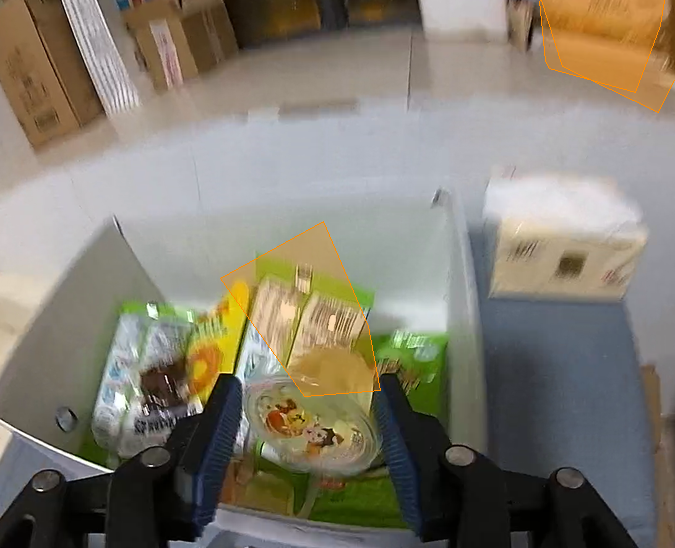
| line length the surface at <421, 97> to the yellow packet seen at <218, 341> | 0.296 metres |
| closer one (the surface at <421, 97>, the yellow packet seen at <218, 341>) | The yellow packet seen at <218, 341> |
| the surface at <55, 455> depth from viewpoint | 0.145 metres |
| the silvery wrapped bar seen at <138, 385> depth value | 0.255 metres |
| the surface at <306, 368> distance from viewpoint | 0.113 metres |
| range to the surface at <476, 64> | 0.423 metres |
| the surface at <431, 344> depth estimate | 0.266 metres |
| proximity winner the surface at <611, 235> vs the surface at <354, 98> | The surface at <611, 235> |
